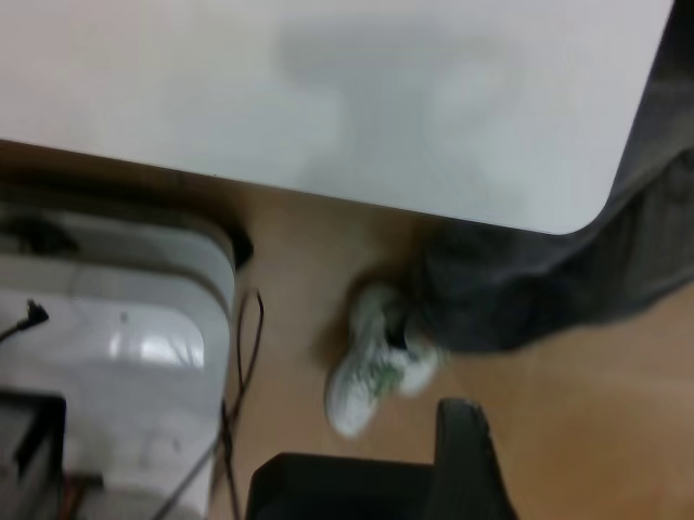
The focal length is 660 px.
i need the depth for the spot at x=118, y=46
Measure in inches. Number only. 13.9
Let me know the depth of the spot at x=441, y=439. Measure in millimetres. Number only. 108
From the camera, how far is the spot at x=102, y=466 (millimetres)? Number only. 842
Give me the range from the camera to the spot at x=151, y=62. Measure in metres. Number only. 0.359
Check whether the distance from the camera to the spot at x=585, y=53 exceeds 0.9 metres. Nope
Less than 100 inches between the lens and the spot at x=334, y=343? Yep
